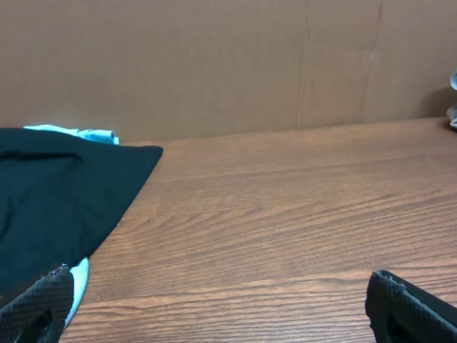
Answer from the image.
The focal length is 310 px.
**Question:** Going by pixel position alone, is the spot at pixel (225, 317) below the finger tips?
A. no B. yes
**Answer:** B.

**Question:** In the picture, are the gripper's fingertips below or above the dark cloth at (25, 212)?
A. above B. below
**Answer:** B.

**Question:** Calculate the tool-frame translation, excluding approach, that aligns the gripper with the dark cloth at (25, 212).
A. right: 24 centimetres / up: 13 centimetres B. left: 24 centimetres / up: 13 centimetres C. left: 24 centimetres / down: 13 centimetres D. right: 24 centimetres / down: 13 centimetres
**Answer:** C.

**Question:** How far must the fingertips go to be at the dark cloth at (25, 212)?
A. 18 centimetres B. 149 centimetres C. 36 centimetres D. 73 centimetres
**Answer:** C.

